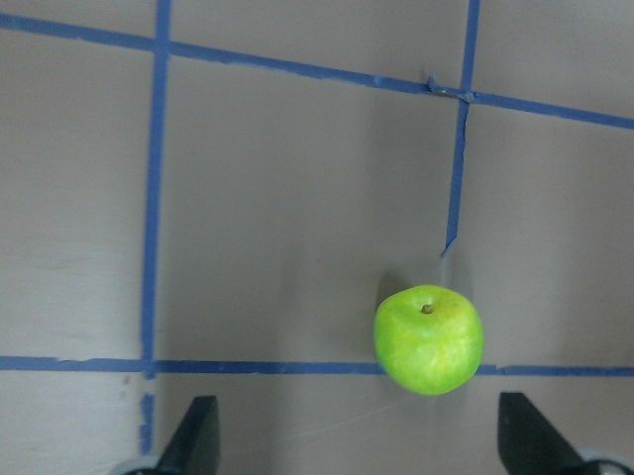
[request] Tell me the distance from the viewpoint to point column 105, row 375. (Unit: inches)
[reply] Close to 13.5 inches.
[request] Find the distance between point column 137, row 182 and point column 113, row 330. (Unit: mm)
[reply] Somewhere around 111 millimetres.
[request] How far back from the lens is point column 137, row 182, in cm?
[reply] About 34.0 centimetres.
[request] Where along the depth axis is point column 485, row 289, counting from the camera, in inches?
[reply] About 15.8 inches from the camera.
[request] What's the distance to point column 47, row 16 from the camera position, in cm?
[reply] Estimated at 32.2 centimetres.
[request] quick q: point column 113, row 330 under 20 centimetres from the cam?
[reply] No.
